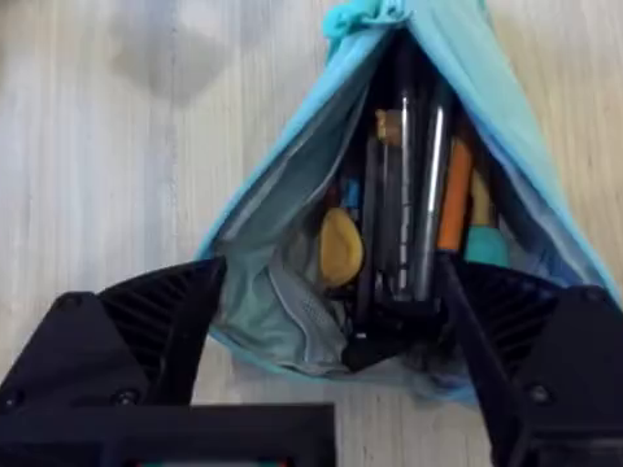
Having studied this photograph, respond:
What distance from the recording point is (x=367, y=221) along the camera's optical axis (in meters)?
0.237

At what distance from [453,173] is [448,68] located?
0.059m

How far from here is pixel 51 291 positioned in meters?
0.319

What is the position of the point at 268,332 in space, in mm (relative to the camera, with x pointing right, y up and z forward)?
(-21, -49, 237)

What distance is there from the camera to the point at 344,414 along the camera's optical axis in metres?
0.263

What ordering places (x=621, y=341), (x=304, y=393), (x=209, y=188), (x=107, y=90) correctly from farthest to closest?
(x=107, y=90) → (x=209, y=188) → (x=304, y=393) → (x=621, y=341)

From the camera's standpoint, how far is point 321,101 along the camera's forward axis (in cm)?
20.9

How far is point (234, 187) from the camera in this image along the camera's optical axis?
0.962 feet

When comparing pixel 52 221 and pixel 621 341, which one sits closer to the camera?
pixel 621 341

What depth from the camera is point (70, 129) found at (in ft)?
1.074

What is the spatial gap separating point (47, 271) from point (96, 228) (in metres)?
0.045

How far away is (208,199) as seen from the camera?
0.973 feet

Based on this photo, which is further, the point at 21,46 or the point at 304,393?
the point at 21,46

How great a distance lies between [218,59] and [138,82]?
5.8 centimetres

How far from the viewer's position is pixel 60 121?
0.330 metres

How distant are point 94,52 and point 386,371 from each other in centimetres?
28.4

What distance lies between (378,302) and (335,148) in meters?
0.079

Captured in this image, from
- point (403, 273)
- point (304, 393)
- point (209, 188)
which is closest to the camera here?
point (403, 273)

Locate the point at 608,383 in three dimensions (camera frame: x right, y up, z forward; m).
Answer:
(0.070, -0.035, 0.110)

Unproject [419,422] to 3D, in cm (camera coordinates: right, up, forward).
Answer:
(5.8, -10.1, 25.3)

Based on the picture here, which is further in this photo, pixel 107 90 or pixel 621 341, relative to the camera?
pixel 107 90

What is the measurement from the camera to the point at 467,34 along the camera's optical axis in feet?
0.669

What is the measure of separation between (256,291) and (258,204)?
46 mm
